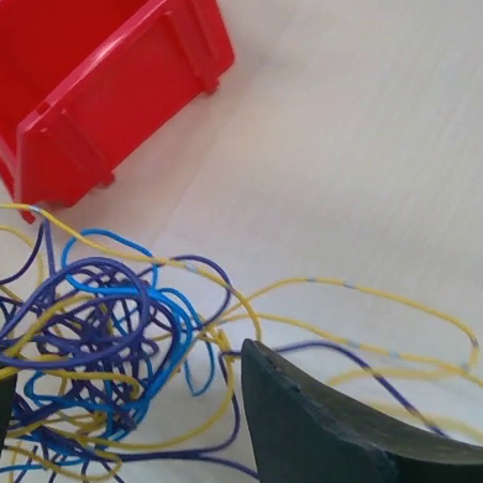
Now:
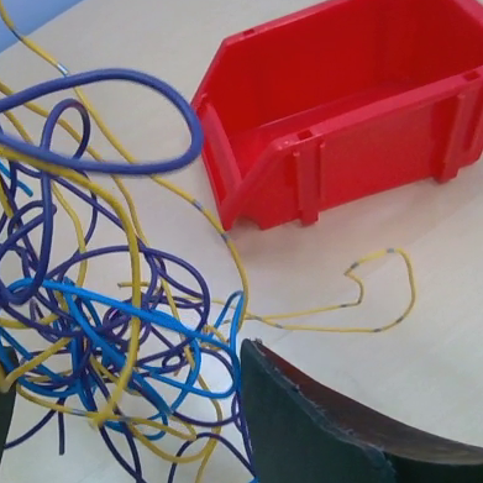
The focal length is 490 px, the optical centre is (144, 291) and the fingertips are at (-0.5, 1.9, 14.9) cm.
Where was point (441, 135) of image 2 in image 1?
[181, 52]
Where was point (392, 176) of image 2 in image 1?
[161, 106]
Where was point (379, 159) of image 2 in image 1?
[136, 98]
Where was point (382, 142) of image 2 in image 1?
[126, 83]
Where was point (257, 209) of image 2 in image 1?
[48, 191]
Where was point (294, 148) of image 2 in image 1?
[39, 125]
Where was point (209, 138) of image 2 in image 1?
out of view
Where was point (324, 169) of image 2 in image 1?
[83, 131]
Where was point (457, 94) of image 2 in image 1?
[163, 12]
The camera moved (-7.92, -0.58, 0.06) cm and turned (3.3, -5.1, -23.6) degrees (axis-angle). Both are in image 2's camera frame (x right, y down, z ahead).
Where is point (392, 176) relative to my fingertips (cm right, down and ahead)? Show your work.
In image 1: (161, 106)
Lens distortion: small
Corrected for the turn = (161, 106) rotated by (-3.3, 5.1, 23.6) degrees = (270, 165)
Parallax in x = 270 - 392 = -122 px
Pixels from centre = 270 - 144 = 126 px
Depth = (focal length * move right - pixels from centre * move ahead) / parallax = (490 * (-7.92) - 126 * 0.06) / (-122) = (-3880.8 - 7.56) / (-122) = -3888.36 / (-122) = 31.9 cm
Right of the camera: about 16.3 cm
Down from the camera: about -7.6 cm
From the fingertips = (right, down, depth) - fingertips = (16.3, -7.6, 31.9) - (-0.5, 1.9, 14.9) = (16.8, -9.5, 17.0) cm
Would closing now pinch that exact spot? no
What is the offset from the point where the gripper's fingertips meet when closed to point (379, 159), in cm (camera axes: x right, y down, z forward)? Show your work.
In image 1: (136, 98)
Lens distortion: small
Corrected for the turn = (136, 98) rotated by (-3.3, 5.1, 23.6) degrees = (250, 149)
Parallax in x = 250 - 379 = -129 px
Pixels from centre = 250 - 144 = 106 px
Depth = (focal length * move right - pixels from centre * move ahead) / parallax = (490 * (-7.92) - 106 * 0.06) / (-129) = (-3880.8 - 6.36) / (-129) = -3887.16 / (-129) = 30.1 cm
Right of the camera: about 14.7 cm
Down from the camera: about -8.2 cm
From the fingertips = (right, down, depth) - fingertips = (14.7, -8.2, 30.1) - (-0.5, 1.9, 14.9) = (15.2, -10.1, 15.2) cm
Would closing now pinch that exact spot? no
